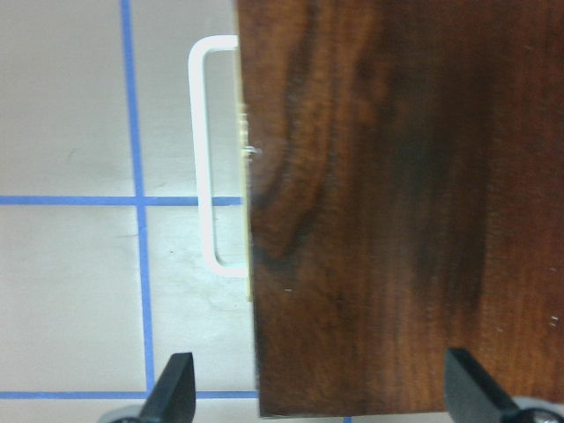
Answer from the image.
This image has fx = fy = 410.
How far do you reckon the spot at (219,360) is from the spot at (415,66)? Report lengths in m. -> About 0.395 meters apart.
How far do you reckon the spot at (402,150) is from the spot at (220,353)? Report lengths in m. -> About 0.351 meters apart.
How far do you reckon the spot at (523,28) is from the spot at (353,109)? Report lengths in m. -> About 0.105 meters apart.
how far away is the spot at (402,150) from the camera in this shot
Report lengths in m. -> It's about 0.241 meters away.
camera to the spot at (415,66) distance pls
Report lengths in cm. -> Around 23.2 centimeters.
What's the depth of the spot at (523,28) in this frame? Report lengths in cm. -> Approximately 23.0 centimeters.
